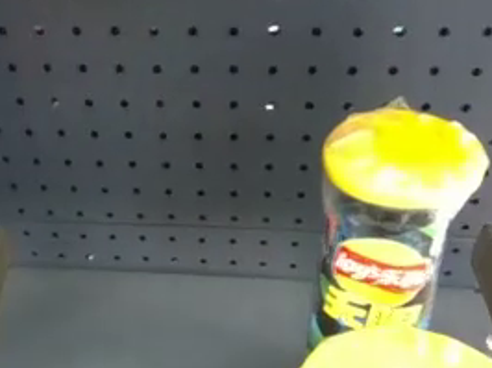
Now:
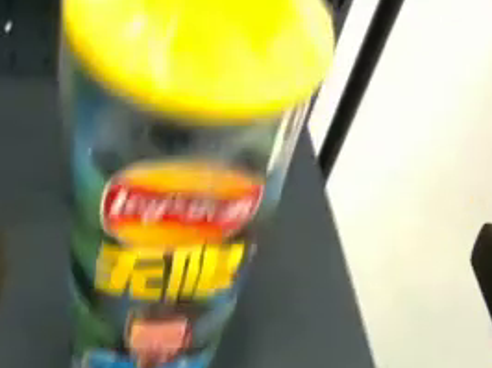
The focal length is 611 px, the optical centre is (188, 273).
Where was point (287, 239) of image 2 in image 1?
out of view
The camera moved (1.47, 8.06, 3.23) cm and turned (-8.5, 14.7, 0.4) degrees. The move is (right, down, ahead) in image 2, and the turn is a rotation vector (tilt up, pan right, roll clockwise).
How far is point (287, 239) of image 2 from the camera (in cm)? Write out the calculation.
In image 1: out of view, so can't triangulate
Depth ~ 37.9 cm
